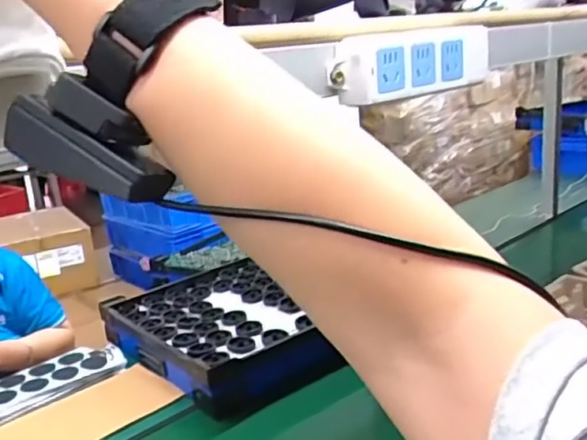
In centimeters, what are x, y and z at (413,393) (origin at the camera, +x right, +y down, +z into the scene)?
(4.2, 6.1, 21.6)

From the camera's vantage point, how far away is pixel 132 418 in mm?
1023

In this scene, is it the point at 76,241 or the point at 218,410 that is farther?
the point at 76,241

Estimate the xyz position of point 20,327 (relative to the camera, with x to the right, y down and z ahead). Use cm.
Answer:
(-56.5, 22.3, 123.9)

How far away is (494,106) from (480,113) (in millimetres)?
70

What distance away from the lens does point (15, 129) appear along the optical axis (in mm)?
257

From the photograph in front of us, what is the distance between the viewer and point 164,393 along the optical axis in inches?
42.70

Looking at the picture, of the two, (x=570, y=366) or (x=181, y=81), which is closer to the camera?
(x=570, y=366)

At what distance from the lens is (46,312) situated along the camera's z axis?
4.220 feet

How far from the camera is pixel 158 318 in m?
1.238

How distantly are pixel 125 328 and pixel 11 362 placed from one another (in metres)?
0.222

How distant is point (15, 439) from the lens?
97.3 cm

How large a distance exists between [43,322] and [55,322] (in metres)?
0.026

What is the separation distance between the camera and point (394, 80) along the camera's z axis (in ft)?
1.514

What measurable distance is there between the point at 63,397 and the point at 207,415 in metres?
0.283

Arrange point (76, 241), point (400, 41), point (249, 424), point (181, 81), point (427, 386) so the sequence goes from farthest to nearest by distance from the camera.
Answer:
point (76, 241) → point (249, 424) → point (400, 41) → point (181, 81) → point (427, 386)

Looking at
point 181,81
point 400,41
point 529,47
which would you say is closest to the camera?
point 181,81

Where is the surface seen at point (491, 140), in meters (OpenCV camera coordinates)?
(0.799, -0.320, 2.486)

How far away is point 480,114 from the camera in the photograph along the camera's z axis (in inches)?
95.35

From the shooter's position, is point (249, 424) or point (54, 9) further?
point (249, 424)

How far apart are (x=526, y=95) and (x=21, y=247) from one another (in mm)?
2129

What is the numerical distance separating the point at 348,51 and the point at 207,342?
2.527 feet

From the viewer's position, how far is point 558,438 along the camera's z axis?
179 millimetres
